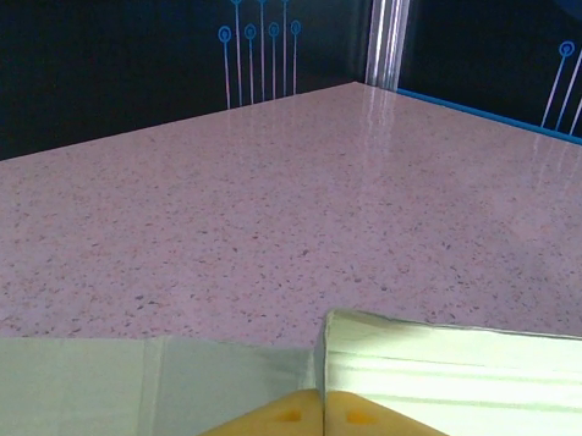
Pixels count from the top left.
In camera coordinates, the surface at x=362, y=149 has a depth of 19in.
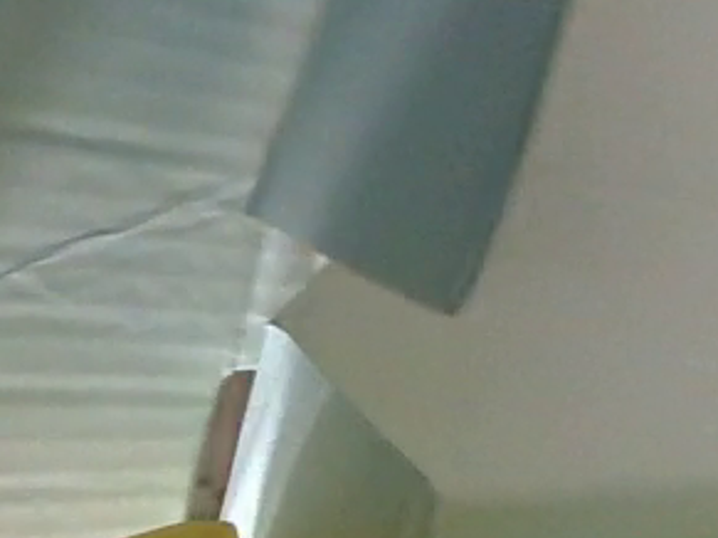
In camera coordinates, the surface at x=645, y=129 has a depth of 5in.
